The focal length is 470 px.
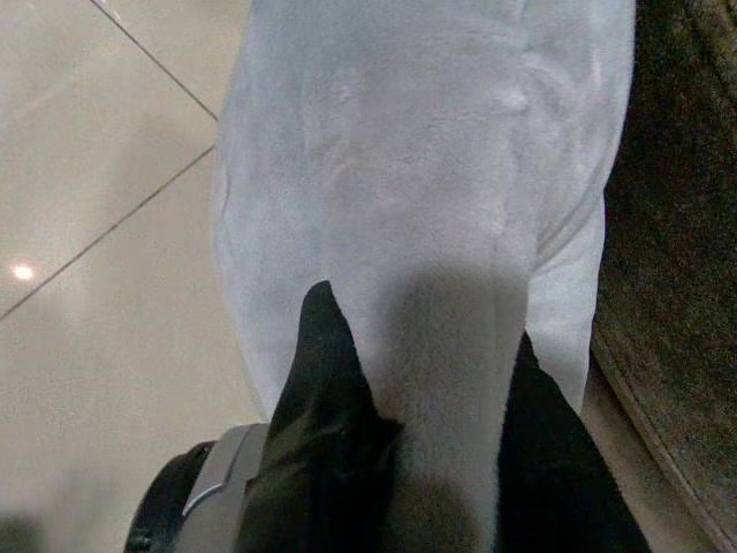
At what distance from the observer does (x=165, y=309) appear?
493mm

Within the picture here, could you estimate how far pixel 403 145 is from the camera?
70 millimetres

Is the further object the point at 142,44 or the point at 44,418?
the point at 142,44

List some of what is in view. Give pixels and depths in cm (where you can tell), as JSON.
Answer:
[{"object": "sofa", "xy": [678, 207]}, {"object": "pillow", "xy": [403, 174], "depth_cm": 6.8}]

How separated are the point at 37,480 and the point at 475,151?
1.811ft

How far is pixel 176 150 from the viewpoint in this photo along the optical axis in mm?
557

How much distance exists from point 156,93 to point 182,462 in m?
0.523

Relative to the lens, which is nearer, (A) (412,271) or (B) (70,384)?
(A) (412,271)

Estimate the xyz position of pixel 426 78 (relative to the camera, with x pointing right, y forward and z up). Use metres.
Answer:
(0.009, 0.073, 0.030)

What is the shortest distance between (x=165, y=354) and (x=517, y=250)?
478 millimetres

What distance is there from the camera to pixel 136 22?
24.38 inches

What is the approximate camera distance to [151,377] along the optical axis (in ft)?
1.543

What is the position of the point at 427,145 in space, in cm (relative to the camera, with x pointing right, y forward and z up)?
(0.9, 6.9, 1.8)

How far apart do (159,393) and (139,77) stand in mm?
397

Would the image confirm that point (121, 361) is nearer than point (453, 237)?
No

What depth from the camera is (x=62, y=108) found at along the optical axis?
0.586 m

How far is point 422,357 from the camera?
0.191 ft

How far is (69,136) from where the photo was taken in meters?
0.573
